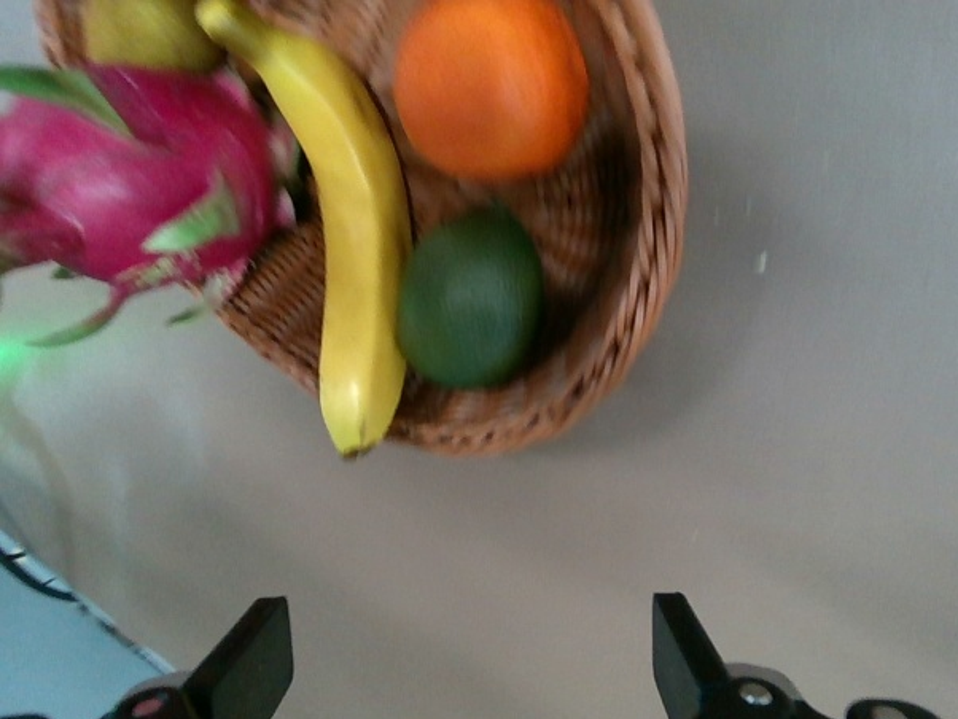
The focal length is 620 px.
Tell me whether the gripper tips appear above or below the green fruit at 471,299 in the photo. Below.
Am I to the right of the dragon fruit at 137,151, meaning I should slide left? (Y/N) Y.
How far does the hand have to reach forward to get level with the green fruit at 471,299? 10.1 cm.
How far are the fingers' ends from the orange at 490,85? 16.8 cm.
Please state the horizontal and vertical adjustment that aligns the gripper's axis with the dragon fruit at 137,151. Left 13.8 cm and up 14.2 cm.
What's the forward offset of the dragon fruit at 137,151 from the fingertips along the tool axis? 9.9 cm.
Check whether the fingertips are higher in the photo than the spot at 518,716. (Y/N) Y.
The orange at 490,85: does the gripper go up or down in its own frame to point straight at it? Up.
